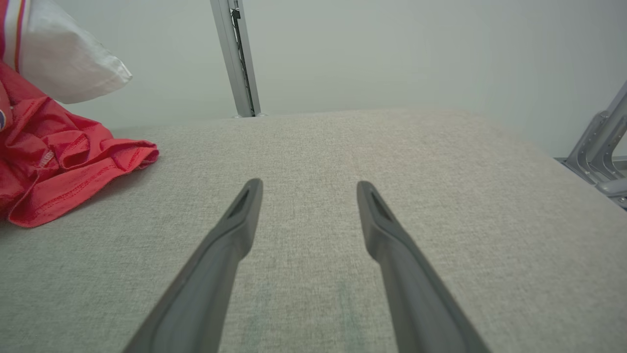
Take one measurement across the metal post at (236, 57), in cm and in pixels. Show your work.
Physical size ≈ 6.5 cm
Edges: (224, 59), (251, 55)
Size in pixels = √((251 − 224)² + (59 − 55)²) = 27 px
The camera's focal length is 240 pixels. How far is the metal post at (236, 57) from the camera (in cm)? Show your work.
Distance from the camera = focal length × physical size ÷ size in pixels = 240 × 6.5 ÷ 27 = 57.8 cm
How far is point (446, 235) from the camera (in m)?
0.171
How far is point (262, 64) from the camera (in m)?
0.567
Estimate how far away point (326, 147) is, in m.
0.267
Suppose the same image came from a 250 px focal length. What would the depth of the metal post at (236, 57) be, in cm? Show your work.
Distance from the camera = focal length × physical size ÷ size in pixels = 250 × 6.5 ÷ 27 = 60.2 cm
